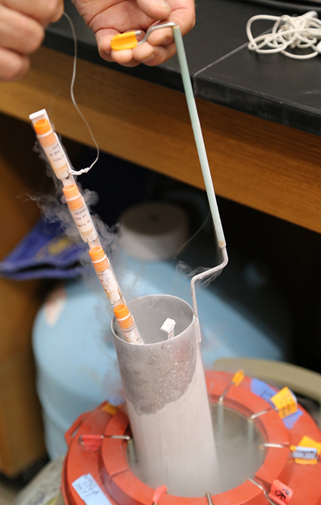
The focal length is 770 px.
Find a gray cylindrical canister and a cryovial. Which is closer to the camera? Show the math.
Gray cylindrical canister: pixel (167, 399), depth ≈ 61.6 cm
Cryovial: pixel (52, 148), depth ≈ 55.2 cm
Comparison: 55.2 < 61.6
Closer: cryovial
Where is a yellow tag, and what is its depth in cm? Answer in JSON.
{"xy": [285, 402], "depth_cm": 71.7}
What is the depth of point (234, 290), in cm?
97.7
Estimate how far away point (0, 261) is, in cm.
101.7
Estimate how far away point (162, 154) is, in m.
0.792
